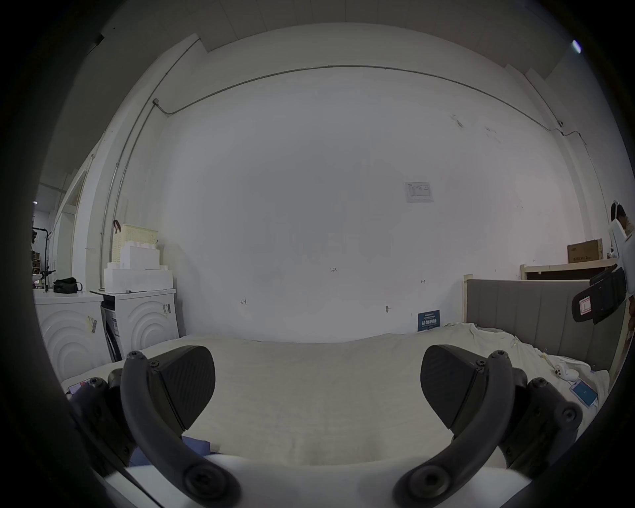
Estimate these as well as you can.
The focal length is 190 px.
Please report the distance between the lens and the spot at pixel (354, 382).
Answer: 60.8cm
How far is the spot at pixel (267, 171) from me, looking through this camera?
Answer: 130.9cm
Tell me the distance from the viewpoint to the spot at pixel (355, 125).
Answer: 128.4cm
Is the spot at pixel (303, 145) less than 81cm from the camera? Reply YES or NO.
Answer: NO
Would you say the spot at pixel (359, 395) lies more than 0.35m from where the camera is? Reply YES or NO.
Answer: YES
